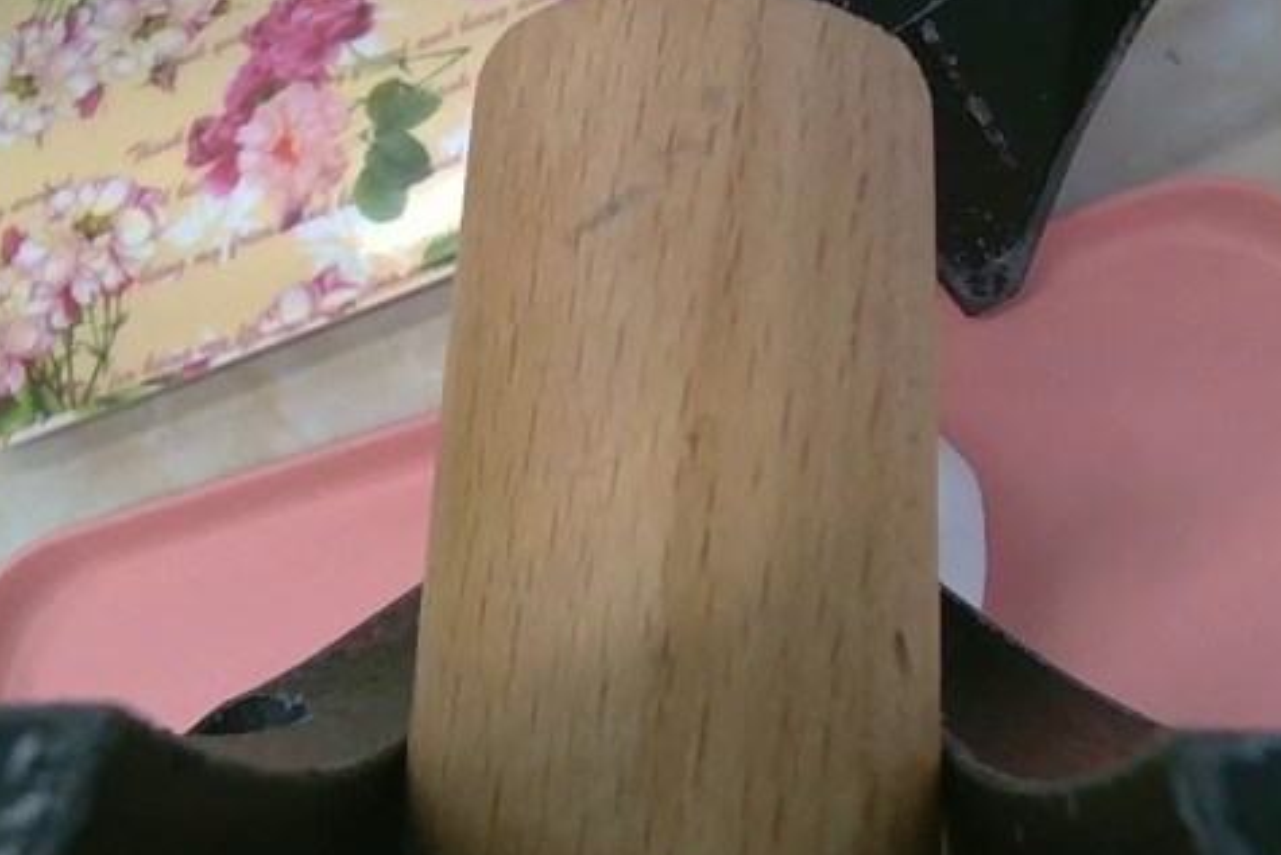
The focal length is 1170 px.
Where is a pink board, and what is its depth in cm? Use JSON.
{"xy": [1258, 551], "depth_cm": 21.9}
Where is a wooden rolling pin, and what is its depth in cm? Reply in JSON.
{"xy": [670, 748], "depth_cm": 6.8}
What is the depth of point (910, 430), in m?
0.082
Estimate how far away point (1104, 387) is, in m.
0.234
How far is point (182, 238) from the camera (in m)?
0.281
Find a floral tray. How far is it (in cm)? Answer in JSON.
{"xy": [163, 93], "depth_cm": 29.6}
